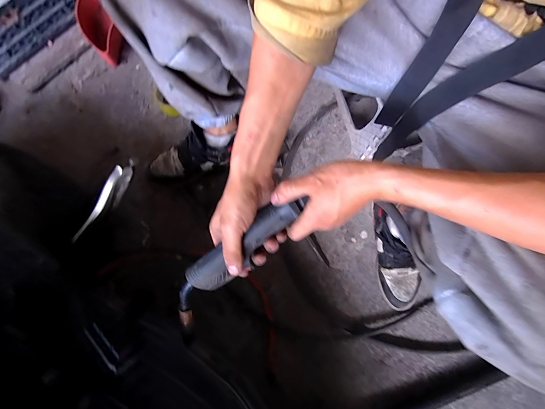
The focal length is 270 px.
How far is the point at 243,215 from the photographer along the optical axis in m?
0.309

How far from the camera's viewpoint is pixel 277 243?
340 mm

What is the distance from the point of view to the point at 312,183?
299 mm

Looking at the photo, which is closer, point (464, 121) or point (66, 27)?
point (464, 121)

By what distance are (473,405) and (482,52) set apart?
69.9 cm

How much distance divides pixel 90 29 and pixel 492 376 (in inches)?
51.19

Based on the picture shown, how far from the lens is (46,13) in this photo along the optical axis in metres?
0.811

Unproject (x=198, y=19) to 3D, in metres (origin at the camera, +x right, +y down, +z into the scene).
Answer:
(-0.088, -0.223, 0.336)

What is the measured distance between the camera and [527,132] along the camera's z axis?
28.1 centimetres

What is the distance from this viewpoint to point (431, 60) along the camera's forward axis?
312 mm

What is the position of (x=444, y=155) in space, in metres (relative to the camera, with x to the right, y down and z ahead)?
(0.206, -0.058, 0.325)

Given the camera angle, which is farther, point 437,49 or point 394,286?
point 394,286

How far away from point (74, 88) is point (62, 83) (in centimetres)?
3.8

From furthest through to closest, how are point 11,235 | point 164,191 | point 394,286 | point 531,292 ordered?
point 164,191, point 394,286, point 11,235, point 531,292

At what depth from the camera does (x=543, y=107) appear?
0.290 meters

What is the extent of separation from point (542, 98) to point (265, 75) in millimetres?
301

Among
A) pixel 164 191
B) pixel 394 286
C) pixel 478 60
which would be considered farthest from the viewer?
pixel 164 191

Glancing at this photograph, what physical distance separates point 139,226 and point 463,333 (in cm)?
67.7

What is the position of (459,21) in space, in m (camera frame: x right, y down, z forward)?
(0.194, -0.188, 0.283)

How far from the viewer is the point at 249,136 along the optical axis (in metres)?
0.310

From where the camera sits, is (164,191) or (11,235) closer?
(11,235)

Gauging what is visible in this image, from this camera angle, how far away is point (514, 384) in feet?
1.963

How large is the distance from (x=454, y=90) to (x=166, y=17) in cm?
34.4
